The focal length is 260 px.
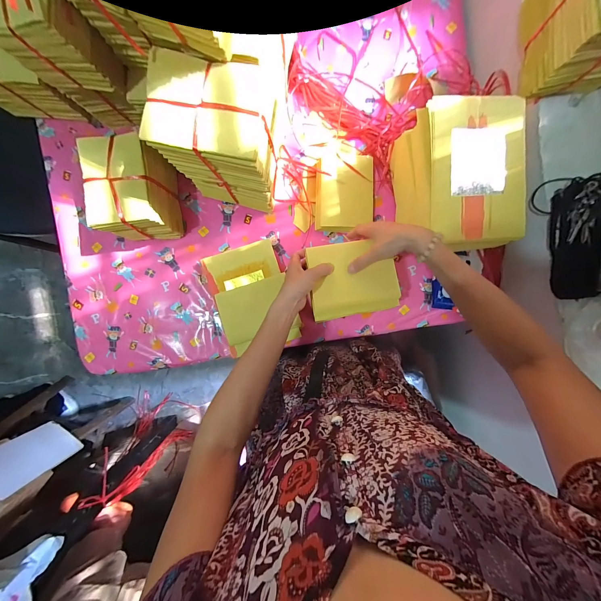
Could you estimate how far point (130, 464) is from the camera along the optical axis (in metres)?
1.064

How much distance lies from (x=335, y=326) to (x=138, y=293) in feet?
1.526

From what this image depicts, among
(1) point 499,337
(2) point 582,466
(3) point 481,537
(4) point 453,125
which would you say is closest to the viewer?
(3) point 481,537

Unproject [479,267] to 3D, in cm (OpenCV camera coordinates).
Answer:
(40.6, -7.5, 58.8)

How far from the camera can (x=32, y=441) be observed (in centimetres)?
95.8

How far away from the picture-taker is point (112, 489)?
0.900 metres

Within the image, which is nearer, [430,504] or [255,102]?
[430,504]

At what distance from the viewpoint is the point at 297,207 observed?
1.977 ft

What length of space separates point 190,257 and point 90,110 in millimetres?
344

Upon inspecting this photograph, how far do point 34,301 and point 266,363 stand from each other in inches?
62.07

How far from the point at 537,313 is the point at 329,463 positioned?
559 mm

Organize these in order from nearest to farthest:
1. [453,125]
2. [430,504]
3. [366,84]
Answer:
1. [430,504]
2. [453,125]
3. [366,84]

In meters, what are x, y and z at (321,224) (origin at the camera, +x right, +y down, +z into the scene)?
(0.046, -0.168, 0.576)

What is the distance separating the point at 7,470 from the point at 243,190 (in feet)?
4.007

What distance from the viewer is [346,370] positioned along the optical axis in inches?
18.24

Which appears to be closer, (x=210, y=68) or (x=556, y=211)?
(x=210, y=68)

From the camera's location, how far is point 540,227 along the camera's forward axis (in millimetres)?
496

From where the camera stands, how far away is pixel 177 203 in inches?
22.38

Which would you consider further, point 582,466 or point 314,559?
point 582,466

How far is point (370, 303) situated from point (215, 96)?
1.292 ft

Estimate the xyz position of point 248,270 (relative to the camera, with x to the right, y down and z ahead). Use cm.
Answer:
(-11.5, -6.7, 57.8)

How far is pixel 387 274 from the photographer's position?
47.2cm

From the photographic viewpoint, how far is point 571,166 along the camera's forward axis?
0.468m
